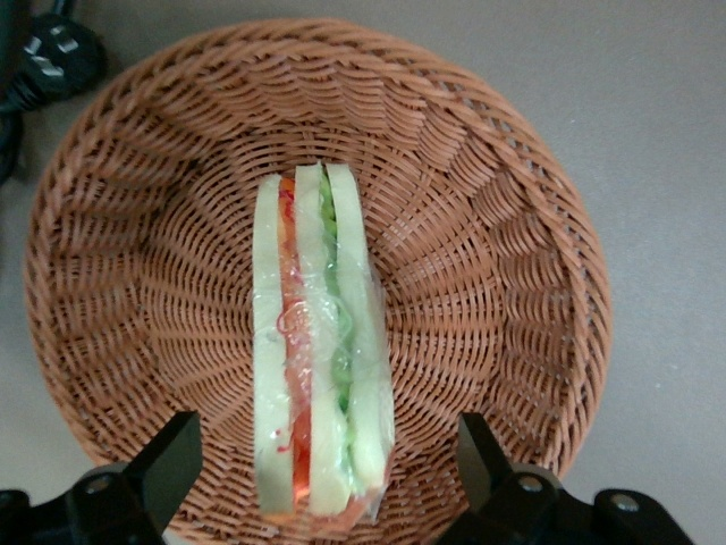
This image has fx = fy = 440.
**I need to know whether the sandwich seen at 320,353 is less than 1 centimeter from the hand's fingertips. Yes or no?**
no

